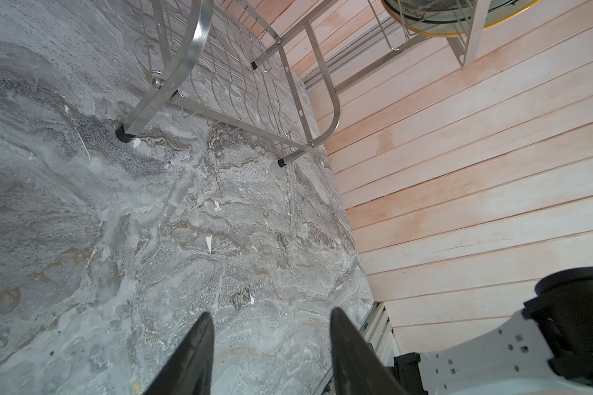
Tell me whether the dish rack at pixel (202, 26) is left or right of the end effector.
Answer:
Left.
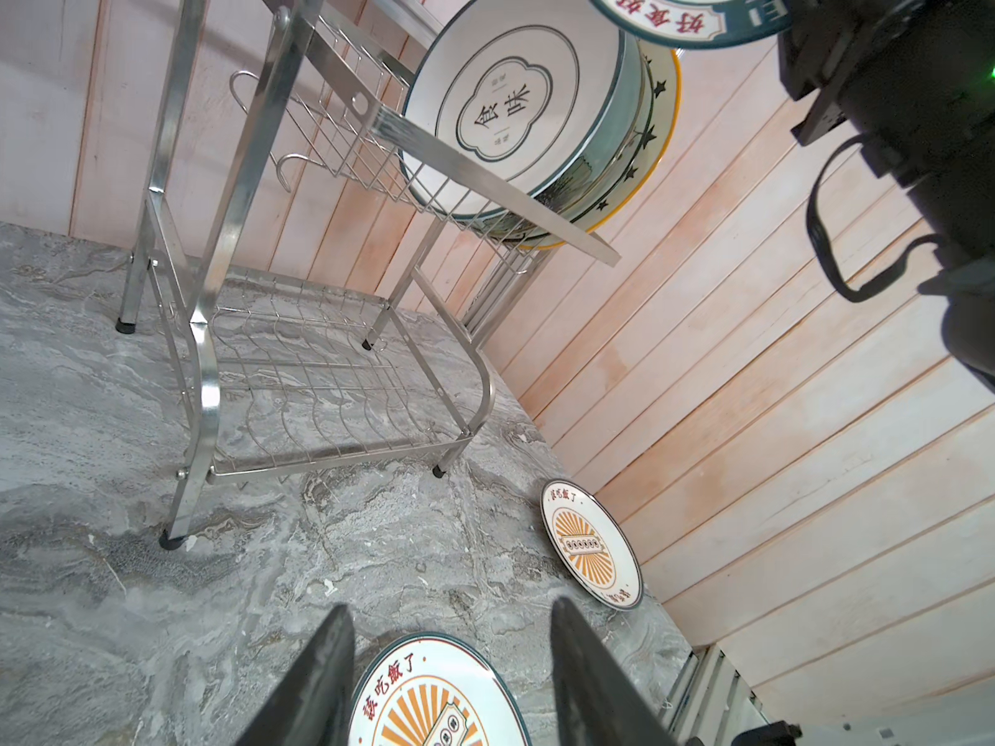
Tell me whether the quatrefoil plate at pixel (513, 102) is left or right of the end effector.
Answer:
Right.
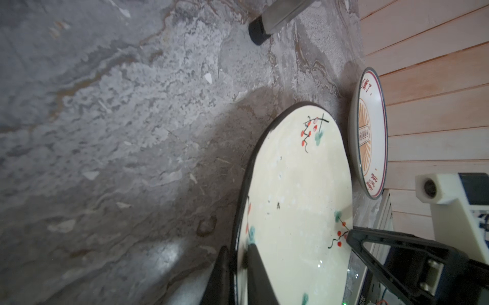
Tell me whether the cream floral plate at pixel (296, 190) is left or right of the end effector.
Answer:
Right.
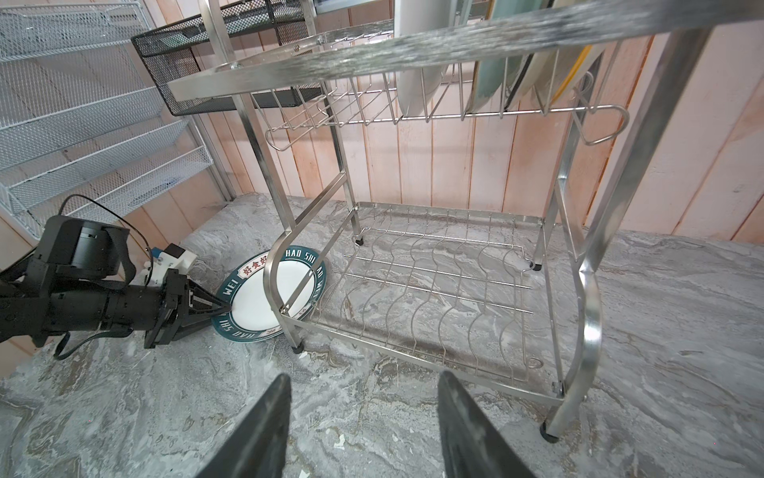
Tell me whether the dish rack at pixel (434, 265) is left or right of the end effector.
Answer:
Right.
